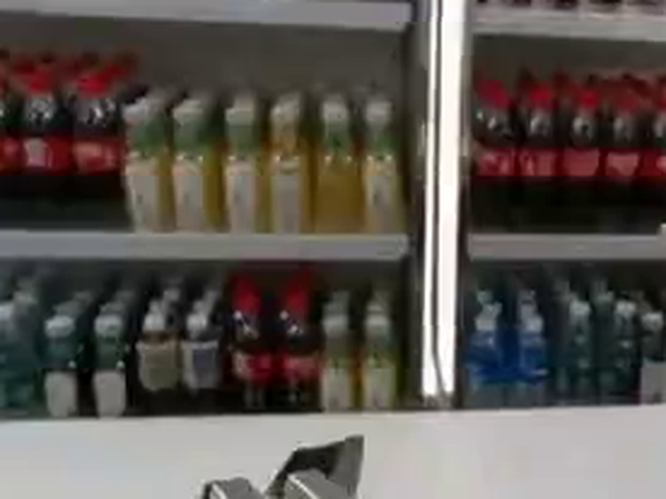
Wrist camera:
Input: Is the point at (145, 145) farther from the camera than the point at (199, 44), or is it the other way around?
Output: the point at (199, 44)
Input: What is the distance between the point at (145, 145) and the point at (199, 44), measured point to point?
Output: 36 cm
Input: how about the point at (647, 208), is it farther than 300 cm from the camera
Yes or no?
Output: no
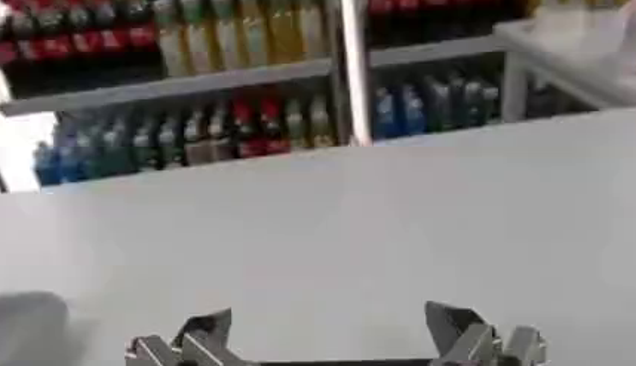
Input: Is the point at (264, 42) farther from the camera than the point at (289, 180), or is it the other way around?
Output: the point at (264, 42)
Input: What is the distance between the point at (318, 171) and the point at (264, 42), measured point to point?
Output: 83 cm
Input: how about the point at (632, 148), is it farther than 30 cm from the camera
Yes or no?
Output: yes
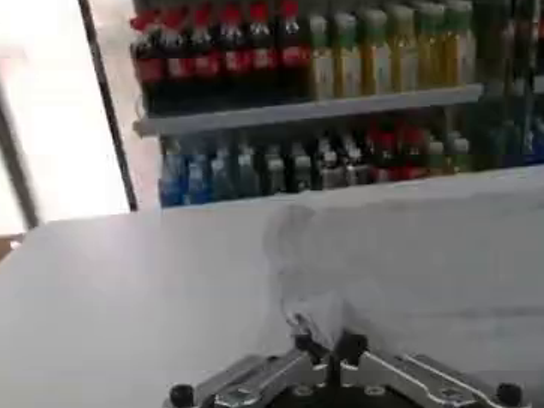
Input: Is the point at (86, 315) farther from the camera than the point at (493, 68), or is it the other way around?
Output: the point at (493, 68)
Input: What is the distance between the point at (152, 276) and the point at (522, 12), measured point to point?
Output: 105 cm
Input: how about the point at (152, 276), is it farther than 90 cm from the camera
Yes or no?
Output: no
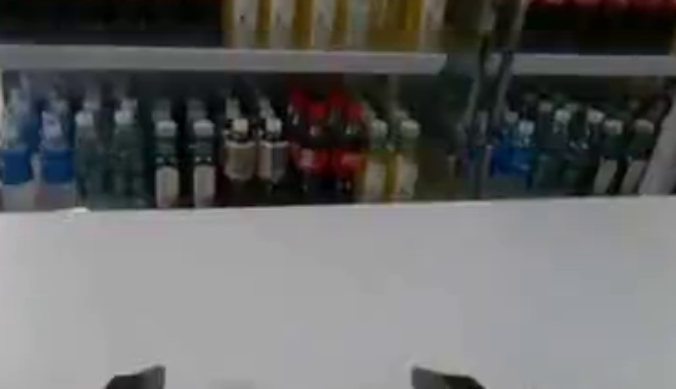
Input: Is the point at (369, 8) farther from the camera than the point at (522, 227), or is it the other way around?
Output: the point at (369, 8)
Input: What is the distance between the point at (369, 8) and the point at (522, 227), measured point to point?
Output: 81 cm
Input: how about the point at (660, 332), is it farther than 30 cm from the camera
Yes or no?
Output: yes
